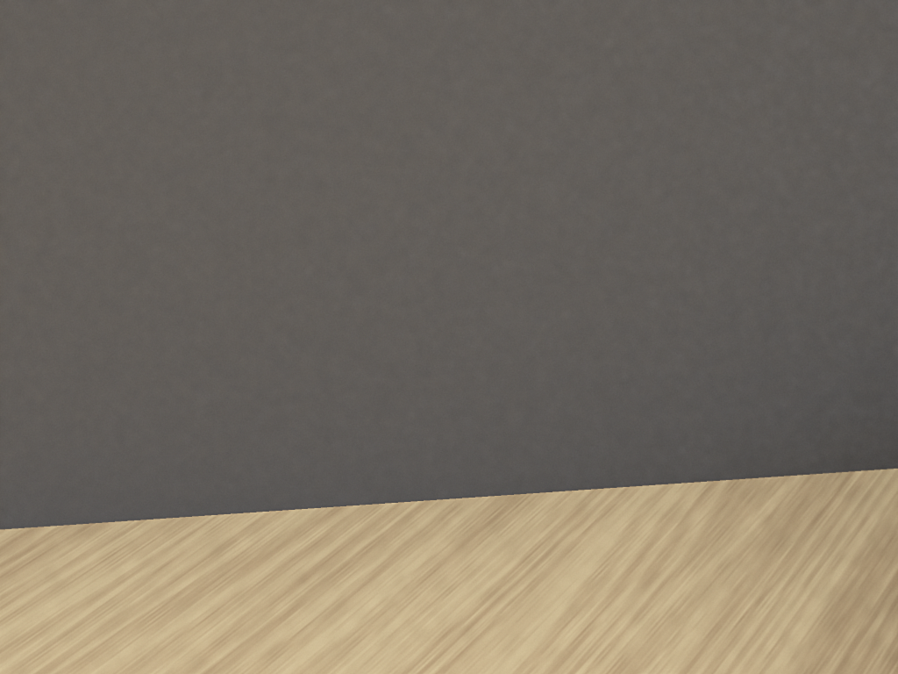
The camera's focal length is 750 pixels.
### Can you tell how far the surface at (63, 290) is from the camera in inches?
5.5 in.

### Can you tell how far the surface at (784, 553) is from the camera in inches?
7.9 in.

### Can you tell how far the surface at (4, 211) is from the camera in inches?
5.0 in.

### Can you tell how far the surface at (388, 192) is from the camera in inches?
5.1 in.

